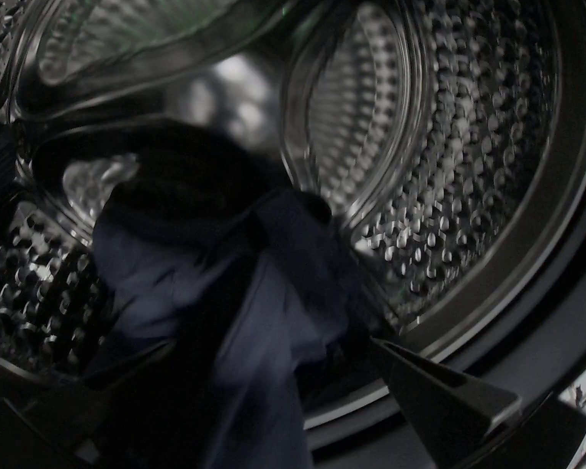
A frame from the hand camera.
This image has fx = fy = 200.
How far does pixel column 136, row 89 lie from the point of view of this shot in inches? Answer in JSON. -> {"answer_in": 4.4}
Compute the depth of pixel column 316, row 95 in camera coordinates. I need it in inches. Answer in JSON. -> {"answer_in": 6.9}
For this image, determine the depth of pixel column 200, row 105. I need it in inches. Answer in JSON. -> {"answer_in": 5.5}
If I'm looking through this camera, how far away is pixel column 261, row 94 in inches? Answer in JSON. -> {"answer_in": 6.0}
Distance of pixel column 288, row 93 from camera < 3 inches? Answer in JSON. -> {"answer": false}
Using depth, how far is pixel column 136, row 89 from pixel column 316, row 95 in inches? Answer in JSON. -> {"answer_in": 6.5}
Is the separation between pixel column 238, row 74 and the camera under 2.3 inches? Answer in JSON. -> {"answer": false}
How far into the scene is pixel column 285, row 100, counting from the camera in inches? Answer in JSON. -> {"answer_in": 6.4}
